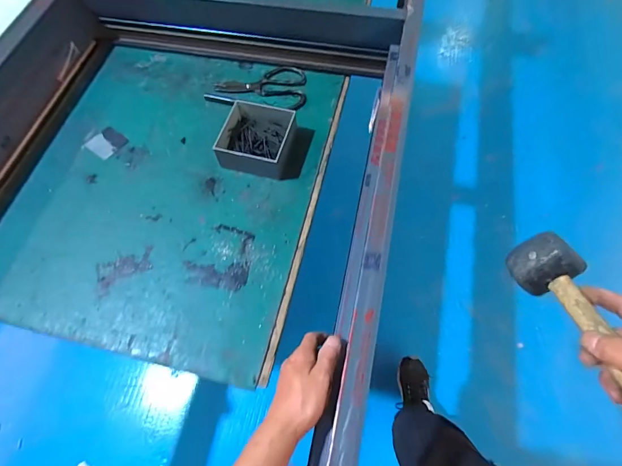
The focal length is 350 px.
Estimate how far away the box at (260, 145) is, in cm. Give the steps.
Endpoints: (220, 130), (291, 147)
Actual span ≈ 14.0 cm
Apparent span = √((291 − 220)² + (147 − 130)²) = 73 px
Distance = focal length × actual span / apparent span = 350 × 14.0 / 73 = 67.1 cm
